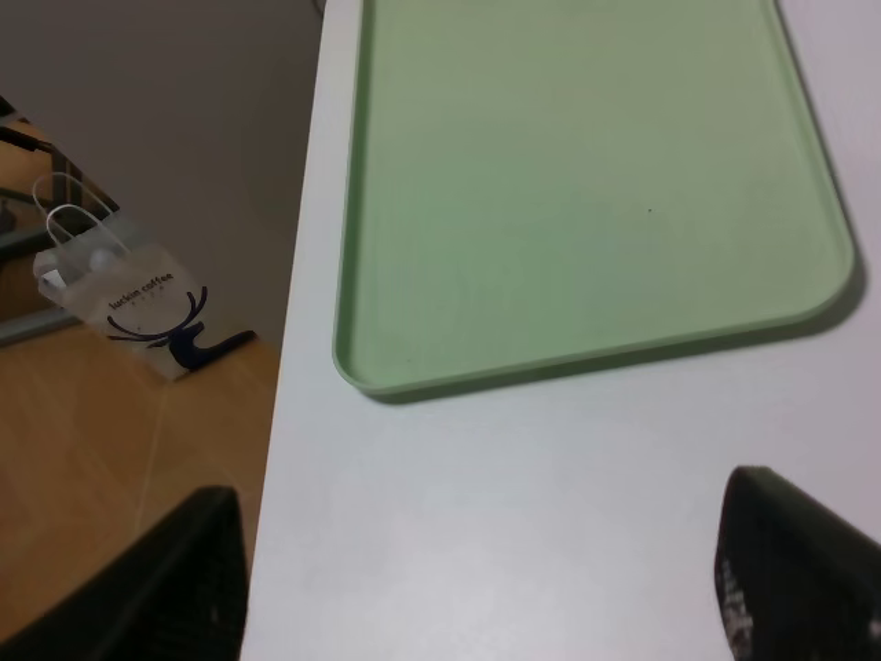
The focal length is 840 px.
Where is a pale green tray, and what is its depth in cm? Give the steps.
Position in the image: (588, 178)
Edge pixels: (348, 197), (836, 197)
Size in pixels = 836 − 348 = 488 px
Real size ≈ 27.1 cm
Distance from the camera = focal length × real size / size in pixels = 840 × 27.1 / 488 = 46.6 cm
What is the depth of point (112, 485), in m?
1.563
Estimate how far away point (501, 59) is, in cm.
54.4
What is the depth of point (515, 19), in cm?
55.9
